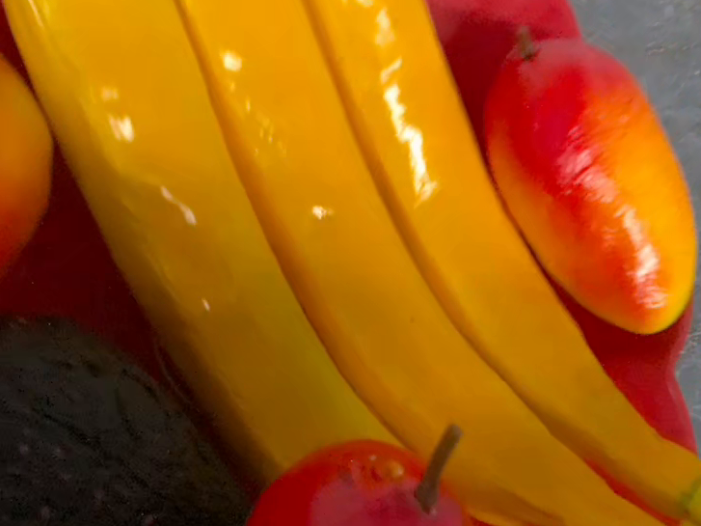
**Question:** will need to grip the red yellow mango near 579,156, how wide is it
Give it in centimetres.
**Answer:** 4.5 centimetres

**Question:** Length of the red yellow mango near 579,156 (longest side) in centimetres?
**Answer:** 8.7 centimetres

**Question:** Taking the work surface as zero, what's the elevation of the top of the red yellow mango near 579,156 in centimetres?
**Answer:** 7.0 centimetres

